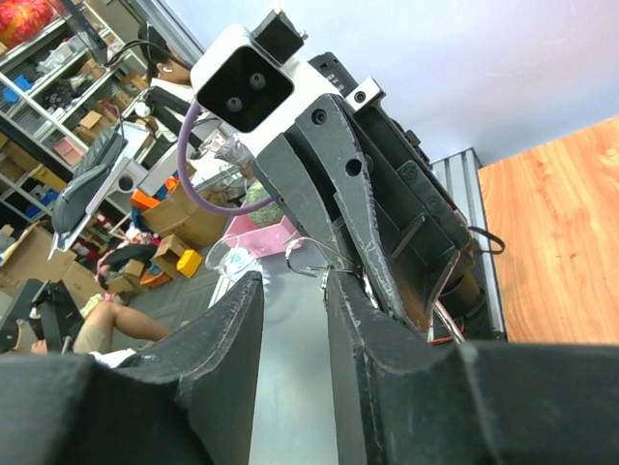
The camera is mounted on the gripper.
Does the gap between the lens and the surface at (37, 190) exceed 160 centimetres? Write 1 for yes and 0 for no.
1
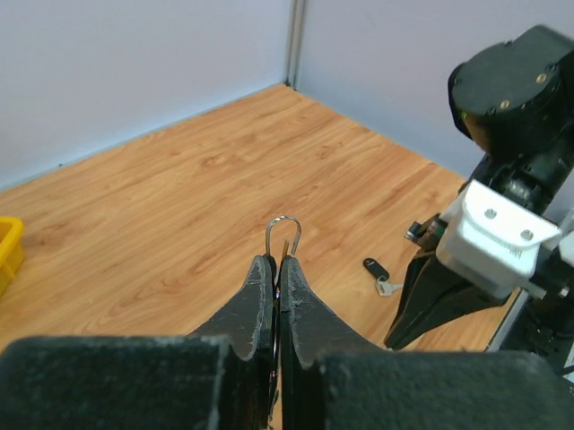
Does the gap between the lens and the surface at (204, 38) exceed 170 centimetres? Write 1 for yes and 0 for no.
0
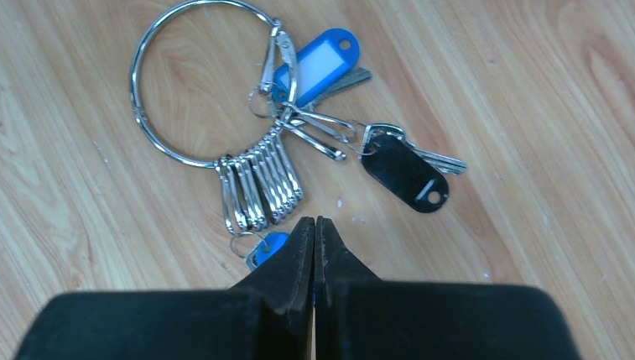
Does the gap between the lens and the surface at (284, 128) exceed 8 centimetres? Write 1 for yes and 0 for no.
1
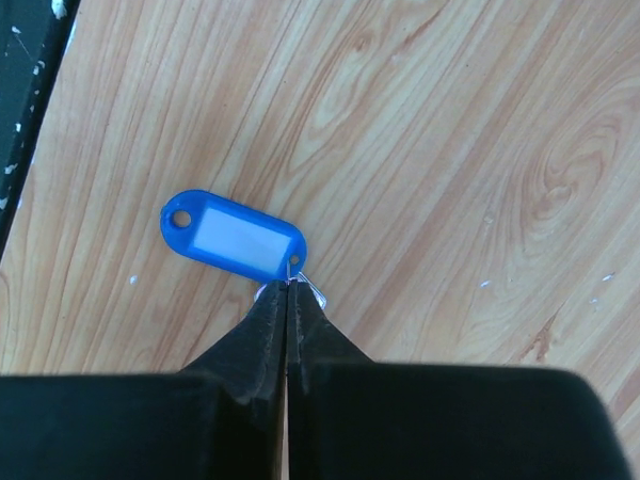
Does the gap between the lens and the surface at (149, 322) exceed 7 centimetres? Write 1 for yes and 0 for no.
1
